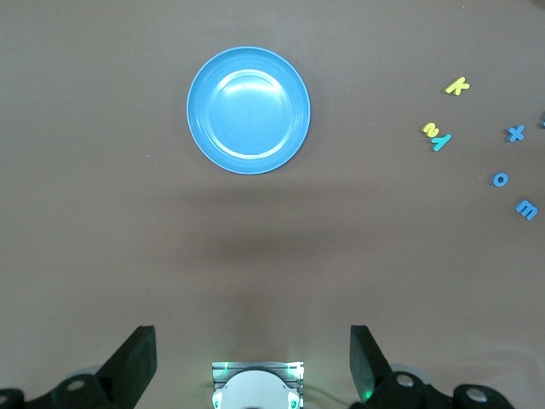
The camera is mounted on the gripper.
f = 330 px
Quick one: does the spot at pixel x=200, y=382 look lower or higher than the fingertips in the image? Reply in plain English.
In the image, the spot at pixel x=200, y=382 appears lower than the fingertips.

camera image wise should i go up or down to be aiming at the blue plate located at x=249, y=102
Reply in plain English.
Seen from the hand camera, aiming at the blue plate located at x=249, y=102 calls for a shift up.

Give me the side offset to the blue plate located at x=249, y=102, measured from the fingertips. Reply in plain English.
The off-center distance of the blue plate located at x=249, y=102 from the gripper centerline is 0.033 m to the left.

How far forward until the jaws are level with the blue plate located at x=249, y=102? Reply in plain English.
The remaining forward travel before the fingers are even with the blue plate located at x=249, y=102 is 0.394 m.

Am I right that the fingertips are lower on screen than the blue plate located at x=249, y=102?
Yes.

